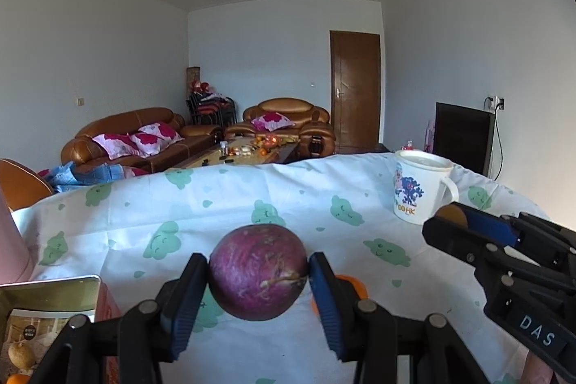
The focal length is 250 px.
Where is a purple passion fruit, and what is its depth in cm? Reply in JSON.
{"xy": [259, 271], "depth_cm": 9.8}
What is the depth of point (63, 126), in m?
1.951
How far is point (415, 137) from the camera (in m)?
2.649
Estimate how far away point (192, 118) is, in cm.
398.2
